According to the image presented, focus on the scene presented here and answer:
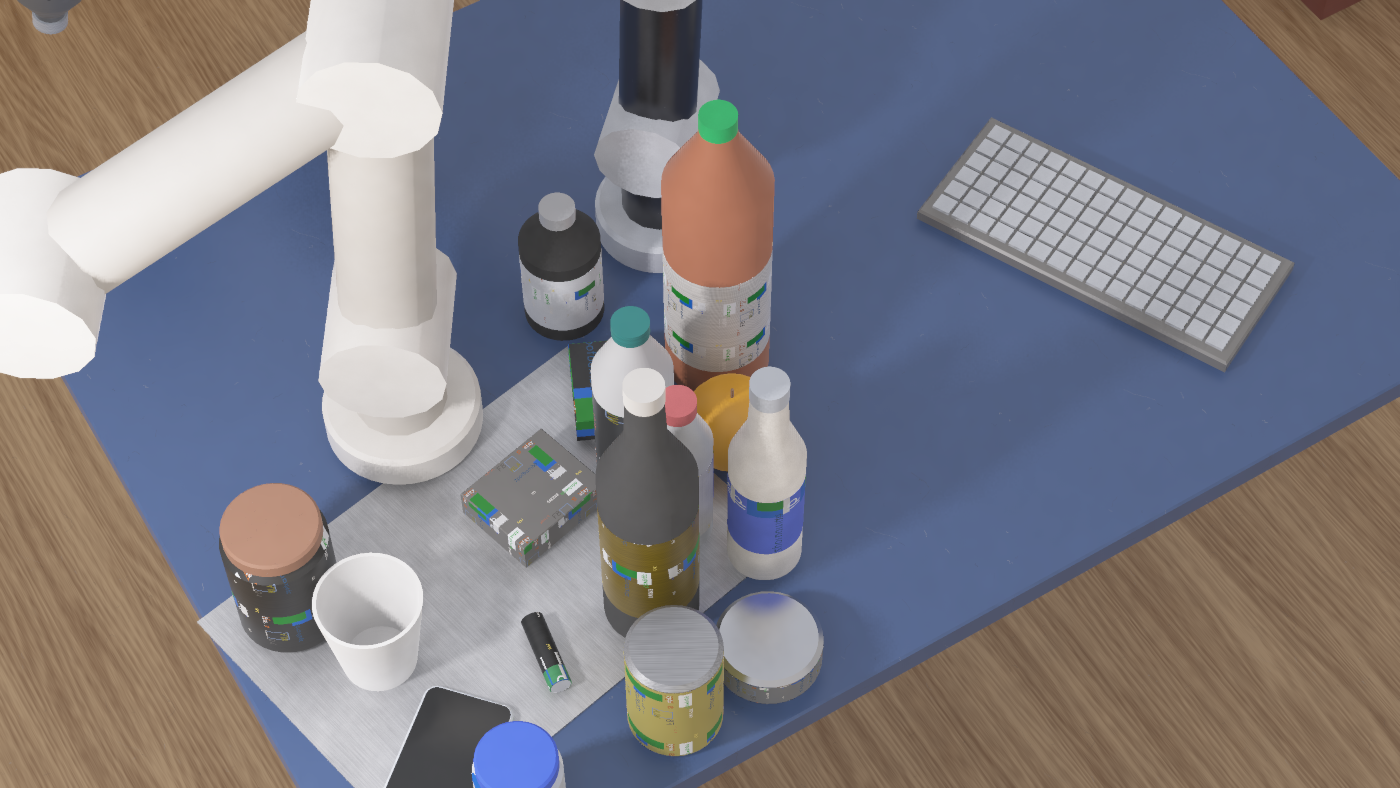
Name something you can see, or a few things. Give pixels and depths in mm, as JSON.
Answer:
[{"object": "bottle", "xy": [717, 251], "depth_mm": 1984}, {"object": "jar", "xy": [276, 563], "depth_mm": 1907}]

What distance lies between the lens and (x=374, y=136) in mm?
1753

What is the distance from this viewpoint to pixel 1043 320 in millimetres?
2195

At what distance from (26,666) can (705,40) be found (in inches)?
44.16

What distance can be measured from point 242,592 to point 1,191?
369mm

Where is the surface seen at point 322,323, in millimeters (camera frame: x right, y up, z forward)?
(-323, 60, 2196)

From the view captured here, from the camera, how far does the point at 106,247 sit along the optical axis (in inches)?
68.27

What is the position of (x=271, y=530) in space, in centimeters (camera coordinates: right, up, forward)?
(-32.1, -10.2, 192.4)

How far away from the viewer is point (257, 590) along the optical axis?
75.90 inches

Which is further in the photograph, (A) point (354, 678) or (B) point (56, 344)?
(A) point (354, 678)

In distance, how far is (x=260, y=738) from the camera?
2.846 m

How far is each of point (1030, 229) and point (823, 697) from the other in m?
0.487

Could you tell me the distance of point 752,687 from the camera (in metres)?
1.964

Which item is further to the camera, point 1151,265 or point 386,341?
point 1151,265

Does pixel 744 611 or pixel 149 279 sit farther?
pixel 149 279

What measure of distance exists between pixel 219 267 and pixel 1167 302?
817mm

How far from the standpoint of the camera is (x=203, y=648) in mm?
2911

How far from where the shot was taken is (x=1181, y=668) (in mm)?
2893
